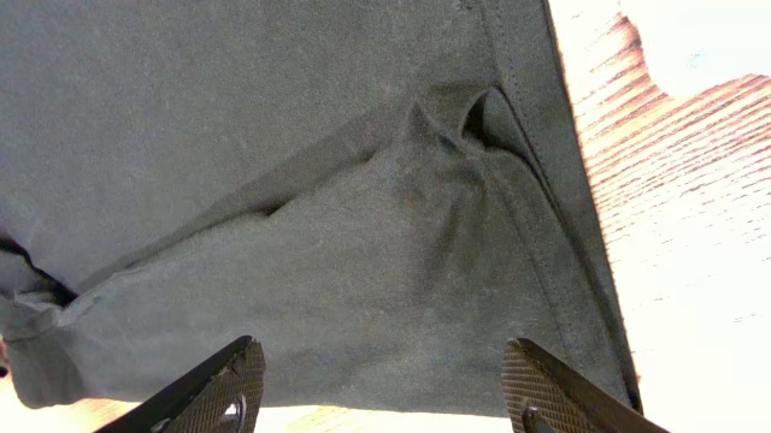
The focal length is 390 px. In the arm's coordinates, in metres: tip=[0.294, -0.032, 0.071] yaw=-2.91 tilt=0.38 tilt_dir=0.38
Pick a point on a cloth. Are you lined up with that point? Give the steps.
Cloth: at (300, 181)
Spot straight below the gripper: (454, 216)
Gap right in the image ~ -0.074 m
Gap up in the image ~ 0.003 m
Image right, in the arm's axes = (cos(yaw), sin(yaw)) = (cos(-2.91), sin(-2.91)) = (-0.973, -0.230)
Image up, in the arm's axes = (-sin(yaw), cos(yaw)) = (0.230, -0.973)
Move = gap right * image right + gap up * image up = -0.074 * (-0.973, -0.230) + 0.003 * (0.230, -0.973) = (0.073, 0.014) m
Goal = tip + move = (0.294, -0.032) + (0.073, 0.014) = (0.367, -0.018) m
Length of the move = sqrt(0.073**2 + 0.014**2) = 0.074 m
Lined up (within 0.02 m)? 0.074 >= 0.02, so no
